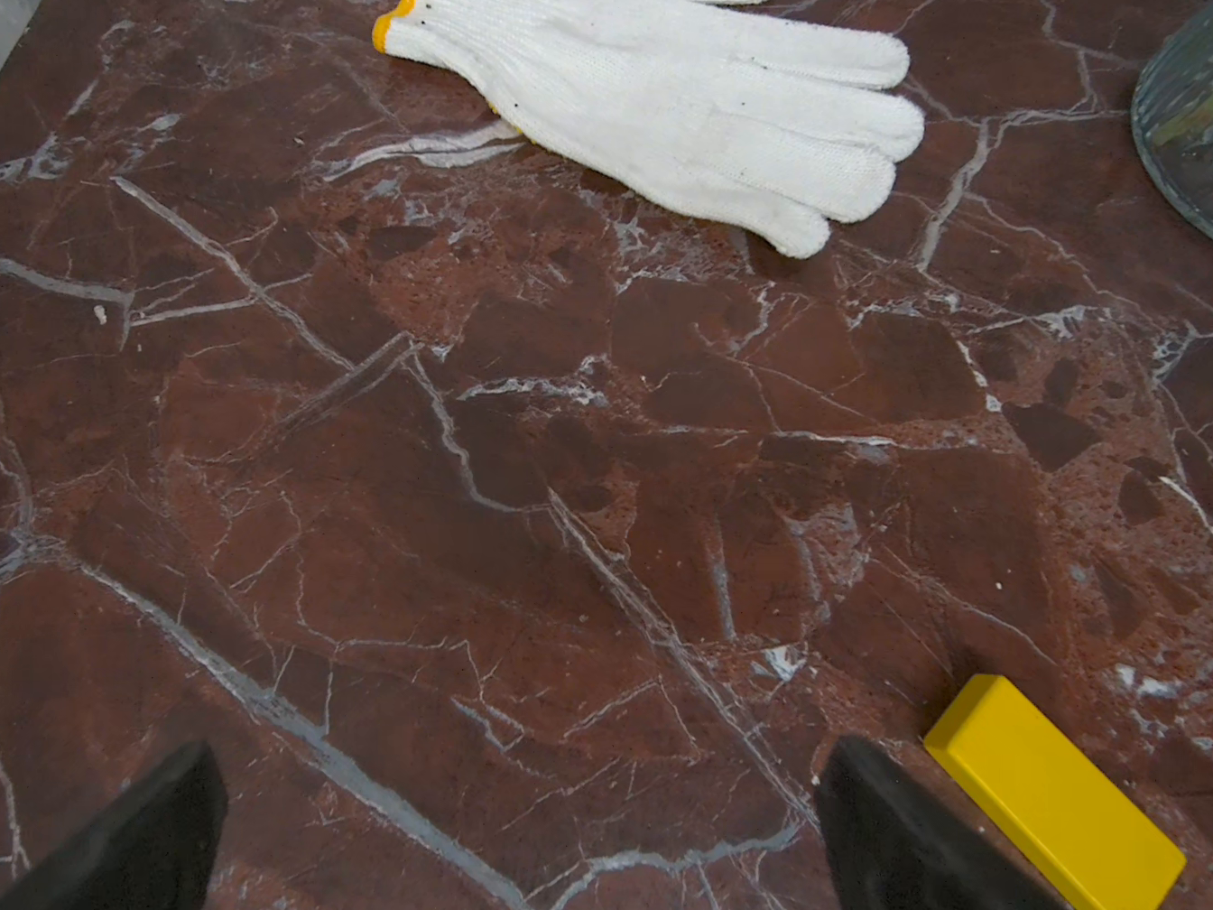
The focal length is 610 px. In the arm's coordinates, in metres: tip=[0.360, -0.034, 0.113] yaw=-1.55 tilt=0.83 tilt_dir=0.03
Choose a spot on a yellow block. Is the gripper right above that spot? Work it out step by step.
Yellow block: pixel (1069, 819)
Spot straight below the gripper: (525, 721)
Gap right in the image ≈ 0.153 m
Gap up in the image ≈ -0.023 m
Image right, in the arm's axes = (cos(yaw), sin(yaw)) = (cos(-1.55), sin(-1.55)) = (0.021, -1.000)
Image up, in the arm's axes = (-sin(yaw), cos(yaw)) = (1.000, 0.021)
Move = gap right × image right + gap up × image up = 0.153 × (0.021, -1.000) + (-0.023) × (1.000, 0.021) = (-0.020, -0.153) m
New position = tip + move = (0.360, -0.034) + (-0.020, -0.153) = (0.340, -0.187) m
Distance to move = √((-0.020)² + (-0.153)²) = 0.154 m
Lined up (within 0.02 m)? 0.154 ≥ 0.02, so no
